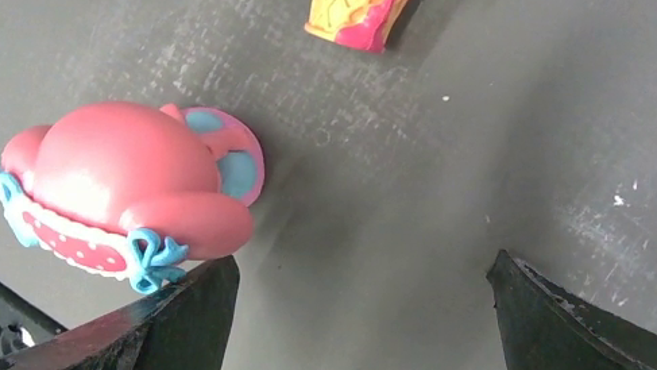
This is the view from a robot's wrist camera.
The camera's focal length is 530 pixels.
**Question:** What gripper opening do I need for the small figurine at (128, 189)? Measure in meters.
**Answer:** 0.044

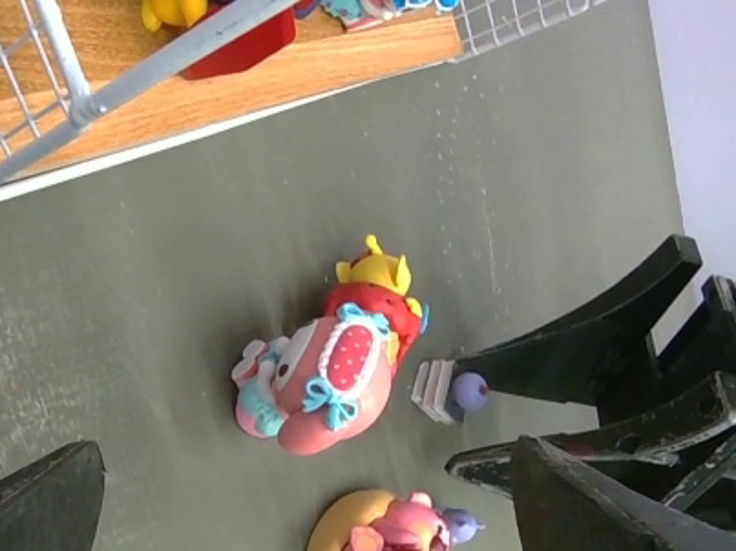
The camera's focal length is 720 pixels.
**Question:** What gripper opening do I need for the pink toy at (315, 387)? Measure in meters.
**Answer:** 0.039

